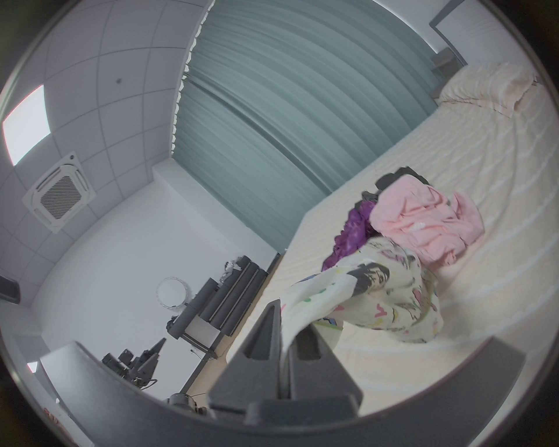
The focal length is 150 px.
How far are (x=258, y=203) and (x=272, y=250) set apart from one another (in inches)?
37.91

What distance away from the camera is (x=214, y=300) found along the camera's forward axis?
190.8 centimetres

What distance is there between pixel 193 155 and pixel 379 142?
2.60 metres

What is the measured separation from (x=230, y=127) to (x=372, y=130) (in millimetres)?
1555

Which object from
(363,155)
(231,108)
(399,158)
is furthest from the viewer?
(231,108)

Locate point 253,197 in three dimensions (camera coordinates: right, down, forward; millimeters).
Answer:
(-382, -393, 2214)

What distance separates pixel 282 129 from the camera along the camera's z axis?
140.2cm

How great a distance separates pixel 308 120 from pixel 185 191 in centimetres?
225.8

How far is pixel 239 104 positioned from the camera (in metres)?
1.37

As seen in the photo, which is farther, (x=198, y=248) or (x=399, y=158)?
(x=198, y=248)

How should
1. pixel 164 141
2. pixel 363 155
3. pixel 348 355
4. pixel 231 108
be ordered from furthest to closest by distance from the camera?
pixel 164 141, pixel 231 108, pixel 363 155, pixel 348 355

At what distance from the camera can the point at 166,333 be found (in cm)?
158.1

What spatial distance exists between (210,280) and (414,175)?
7.910 ft

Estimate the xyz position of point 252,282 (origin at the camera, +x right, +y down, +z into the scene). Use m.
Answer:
(-0.426, 0.948, 2.314)

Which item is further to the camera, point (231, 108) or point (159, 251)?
point (159, 251)

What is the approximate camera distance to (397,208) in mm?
335

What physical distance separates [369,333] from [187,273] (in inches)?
103.00

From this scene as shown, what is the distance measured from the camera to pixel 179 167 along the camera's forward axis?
8.039 ft

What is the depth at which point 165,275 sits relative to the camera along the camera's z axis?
1.96m

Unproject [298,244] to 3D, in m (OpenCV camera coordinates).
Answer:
(0.144, 0.157, 1.112)

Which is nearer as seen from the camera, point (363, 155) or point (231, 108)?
point (363, 155)

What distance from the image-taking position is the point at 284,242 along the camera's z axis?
2589 millimetres

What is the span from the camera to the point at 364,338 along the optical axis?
262 mm
